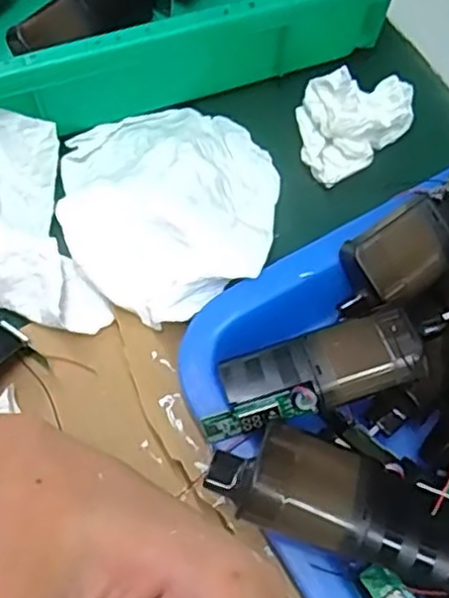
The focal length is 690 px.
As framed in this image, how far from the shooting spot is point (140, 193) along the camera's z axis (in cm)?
31.0

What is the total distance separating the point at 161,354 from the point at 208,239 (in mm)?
54

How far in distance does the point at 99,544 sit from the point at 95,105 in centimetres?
23.8

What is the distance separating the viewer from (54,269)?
307 mm

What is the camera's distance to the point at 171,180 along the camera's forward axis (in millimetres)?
316

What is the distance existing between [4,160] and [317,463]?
0.208 m

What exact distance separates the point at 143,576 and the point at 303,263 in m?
0.168

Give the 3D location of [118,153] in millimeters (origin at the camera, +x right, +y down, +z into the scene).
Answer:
(-54, -73, 349)

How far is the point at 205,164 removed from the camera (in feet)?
1.061

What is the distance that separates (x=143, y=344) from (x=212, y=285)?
0.039 m

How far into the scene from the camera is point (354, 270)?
0.931 ft

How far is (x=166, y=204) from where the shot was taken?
302 mm

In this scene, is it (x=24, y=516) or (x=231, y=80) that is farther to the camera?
(x=231, y=80)

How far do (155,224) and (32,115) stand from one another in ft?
0.281

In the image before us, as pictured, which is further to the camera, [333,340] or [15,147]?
[15,147]

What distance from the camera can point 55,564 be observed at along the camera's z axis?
0.507ft

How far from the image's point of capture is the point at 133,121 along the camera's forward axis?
1.183 ft

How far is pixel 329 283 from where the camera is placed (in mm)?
290

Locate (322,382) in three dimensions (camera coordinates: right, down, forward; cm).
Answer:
(3.6, 3.0, 25.0)

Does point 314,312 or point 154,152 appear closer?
point 314,312

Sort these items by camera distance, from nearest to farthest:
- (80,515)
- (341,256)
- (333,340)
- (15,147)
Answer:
(80,515), (333,340), (341,256), (15,147)

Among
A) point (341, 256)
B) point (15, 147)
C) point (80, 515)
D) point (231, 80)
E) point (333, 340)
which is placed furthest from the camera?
point (231, 80)

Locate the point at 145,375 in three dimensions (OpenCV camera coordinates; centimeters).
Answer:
(-3.3, 3.2, 28.6)
